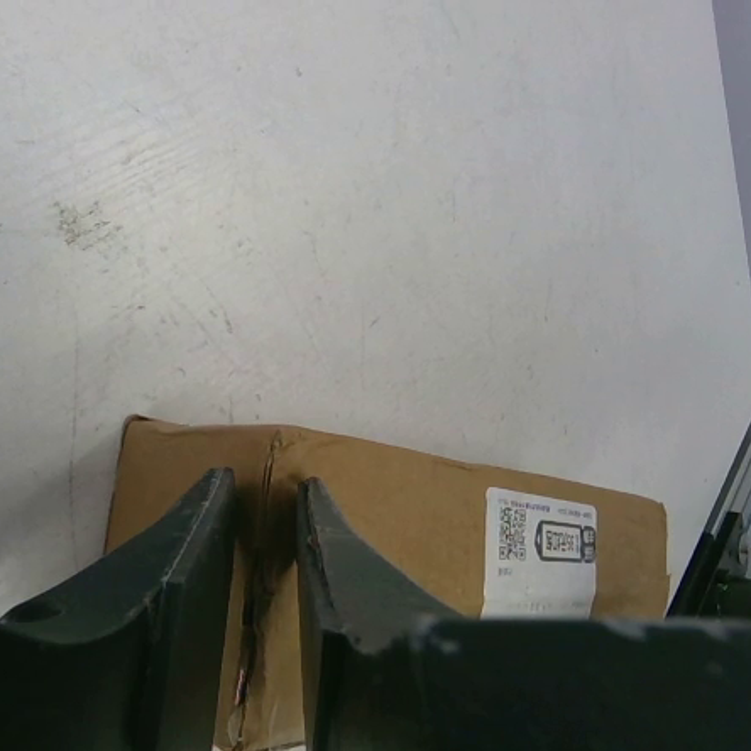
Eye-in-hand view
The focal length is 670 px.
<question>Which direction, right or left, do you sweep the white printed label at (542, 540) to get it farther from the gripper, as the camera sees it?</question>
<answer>right</answer>
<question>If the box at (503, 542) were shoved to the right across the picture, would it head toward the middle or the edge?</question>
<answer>the edge</answer>
